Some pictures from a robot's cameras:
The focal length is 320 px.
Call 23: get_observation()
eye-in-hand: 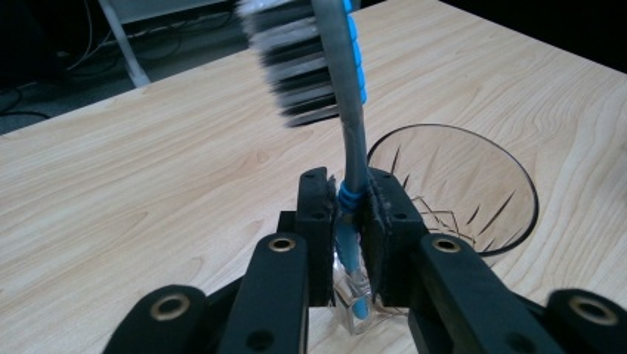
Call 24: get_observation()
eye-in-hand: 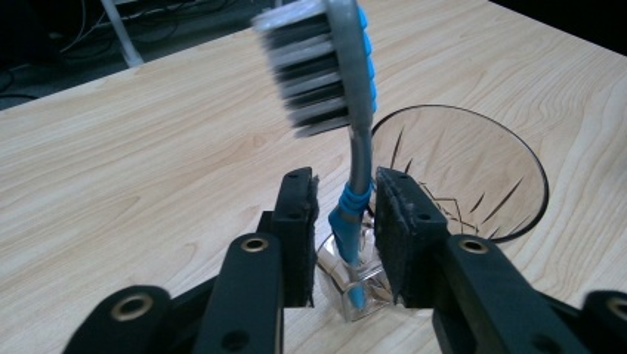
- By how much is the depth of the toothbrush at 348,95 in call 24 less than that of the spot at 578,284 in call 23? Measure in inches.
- 6.5 inches
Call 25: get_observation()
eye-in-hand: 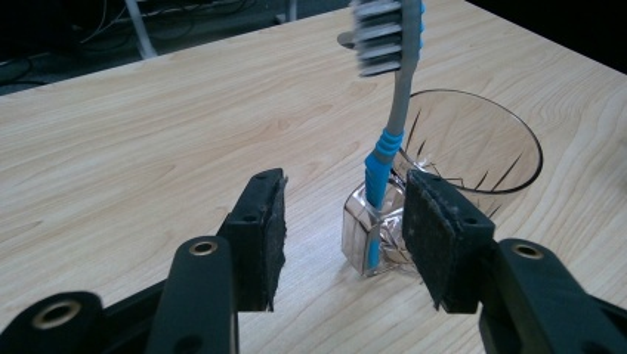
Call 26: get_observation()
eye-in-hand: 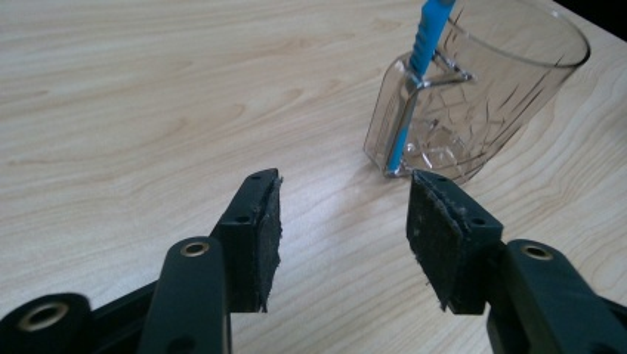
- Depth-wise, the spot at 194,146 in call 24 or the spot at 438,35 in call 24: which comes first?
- The spot at 194,146 in call 24
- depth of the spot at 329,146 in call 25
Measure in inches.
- 11.7 inches
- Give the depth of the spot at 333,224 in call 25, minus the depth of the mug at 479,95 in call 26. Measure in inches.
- 3.5 inches
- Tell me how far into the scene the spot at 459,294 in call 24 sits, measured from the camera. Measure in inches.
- 2.5 inches
